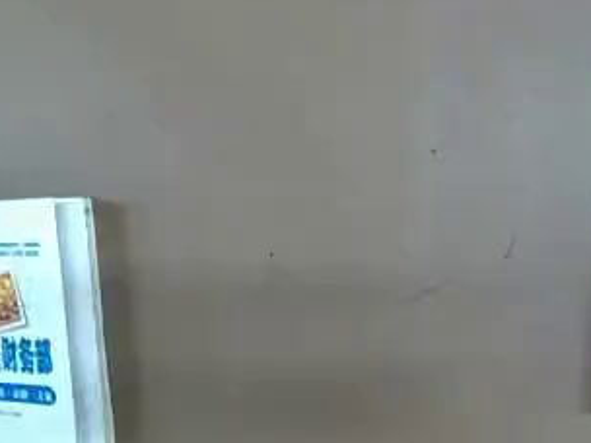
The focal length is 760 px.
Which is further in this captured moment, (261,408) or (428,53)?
(261,408)

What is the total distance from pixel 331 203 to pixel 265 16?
0.155 meters

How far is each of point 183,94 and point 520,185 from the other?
28.0 centimetres

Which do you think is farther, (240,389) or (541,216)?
(240,389)

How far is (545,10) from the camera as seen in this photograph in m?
0.571

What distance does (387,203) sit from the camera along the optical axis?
0.603 meters

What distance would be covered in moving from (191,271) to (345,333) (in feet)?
0.451

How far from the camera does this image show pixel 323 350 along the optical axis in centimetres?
61.9

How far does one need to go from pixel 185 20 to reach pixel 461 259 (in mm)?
291

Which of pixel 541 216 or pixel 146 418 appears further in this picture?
pixel 146 418

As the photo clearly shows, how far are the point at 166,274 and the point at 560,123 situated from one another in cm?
34.3

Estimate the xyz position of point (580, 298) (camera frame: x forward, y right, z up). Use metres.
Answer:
(0.571, 0.226, -0.060)

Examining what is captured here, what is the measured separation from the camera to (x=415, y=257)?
600mm

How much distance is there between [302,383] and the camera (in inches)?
24.56

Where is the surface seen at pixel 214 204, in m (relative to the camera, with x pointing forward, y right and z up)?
(0.634, -0.064, 0.012)

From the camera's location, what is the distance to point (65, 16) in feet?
2.151

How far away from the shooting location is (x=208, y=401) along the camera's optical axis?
0.642m

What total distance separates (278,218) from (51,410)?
241 mm

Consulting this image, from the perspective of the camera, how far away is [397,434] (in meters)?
0.608

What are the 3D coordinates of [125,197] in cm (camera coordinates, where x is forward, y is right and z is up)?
(65.1, -13.7, 1.8)

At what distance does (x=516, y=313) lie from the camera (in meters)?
0.583
